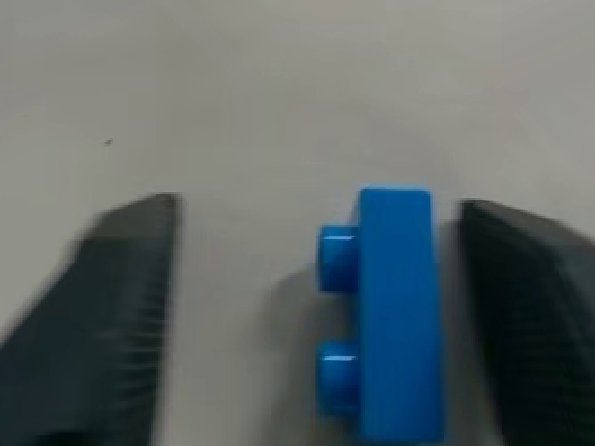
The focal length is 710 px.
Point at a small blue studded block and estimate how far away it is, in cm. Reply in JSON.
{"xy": [398, 313], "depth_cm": 9.0}
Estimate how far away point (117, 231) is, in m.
0.094
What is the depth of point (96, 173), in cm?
11.5
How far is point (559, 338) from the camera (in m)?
0.072
